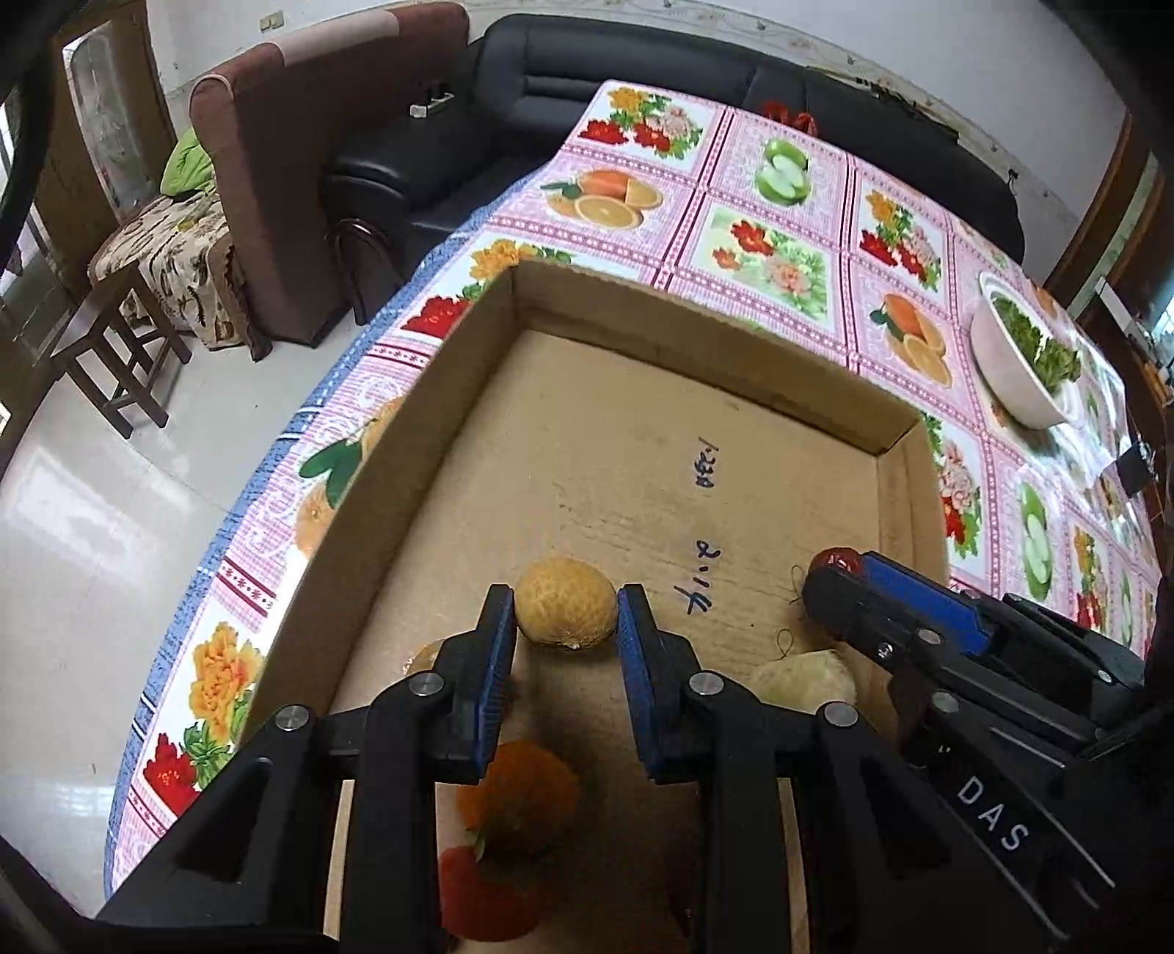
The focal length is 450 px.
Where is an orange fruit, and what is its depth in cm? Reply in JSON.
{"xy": [518, 797], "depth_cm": 9.3}
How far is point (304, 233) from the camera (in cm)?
91.9
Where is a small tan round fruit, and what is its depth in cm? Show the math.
Pixel: (566, 604)
Edge pixels: (515, 595), (617, 609)
Span in the image = sqrt((617 - 515)^2 + (609 - 595)^2) = 103 px
True span ≈ 2.7 cm
Depth = focal length * true span / span in the image = 450 * 2.7 / 103 = 11.8 cm
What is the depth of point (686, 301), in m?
0.17
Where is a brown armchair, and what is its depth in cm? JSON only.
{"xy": [294, 147], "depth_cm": 71.3}
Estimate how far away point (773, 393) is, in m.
0.19
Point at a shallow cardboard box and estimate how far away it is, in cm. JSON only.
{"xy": [661, 441], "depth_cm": 18.1}
